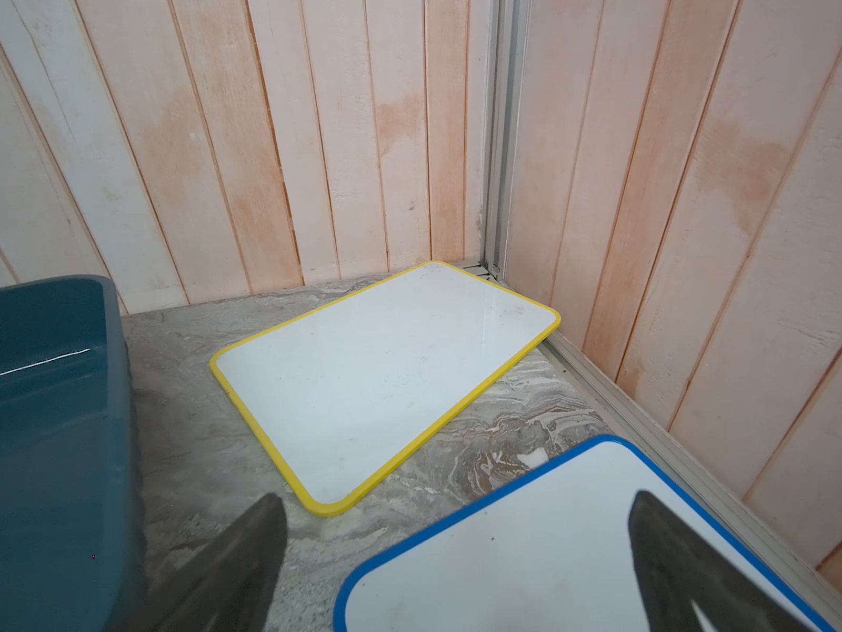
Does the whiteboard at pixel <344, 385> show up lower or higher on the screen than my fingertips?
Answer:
Higher
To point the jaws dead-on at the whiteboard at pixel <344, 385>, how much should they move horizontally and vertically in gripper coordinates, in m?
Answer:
0.105 metres left, 0.107 metres down
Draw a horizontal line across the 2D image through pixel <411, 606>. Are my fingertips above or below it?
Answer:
Above
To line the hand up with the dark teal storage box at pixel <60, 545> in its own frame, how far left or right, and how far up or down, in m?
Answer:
0.229 metres left, 0.114 metres down
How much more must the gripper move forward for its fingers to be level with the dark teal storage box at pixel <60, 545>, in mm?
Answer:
About 60 millimetres
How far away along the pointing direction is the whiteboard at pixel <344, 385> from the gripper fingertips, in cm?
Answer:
About 19.1 centimetres
